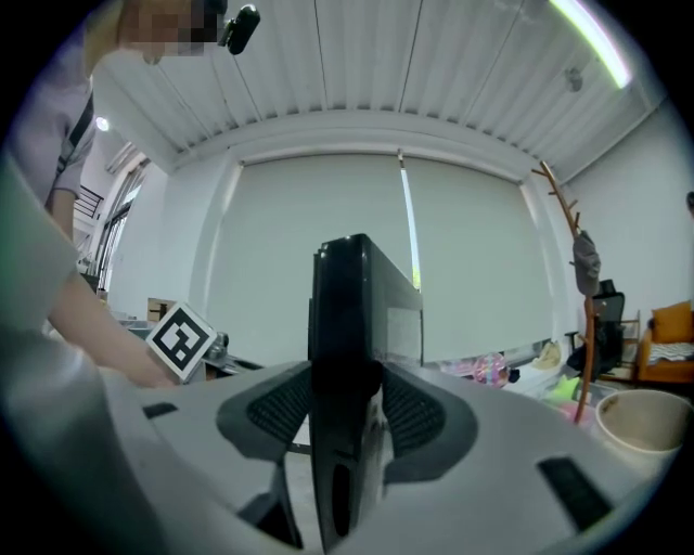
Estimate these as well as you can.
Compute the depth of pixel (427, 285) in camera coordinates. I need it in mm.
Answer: 1175 millimeters
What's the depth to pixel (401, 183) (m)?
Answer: 1.347 meters
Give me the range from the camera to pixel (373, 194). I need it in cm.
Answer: 132.5 centimeters
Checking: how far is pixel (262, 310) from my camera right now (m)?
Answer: 1.159 meters
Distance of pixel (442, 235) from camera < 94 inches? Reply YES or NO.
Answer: YES
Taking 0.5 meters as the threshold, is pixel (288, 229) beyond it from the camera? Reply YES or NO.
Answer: YES
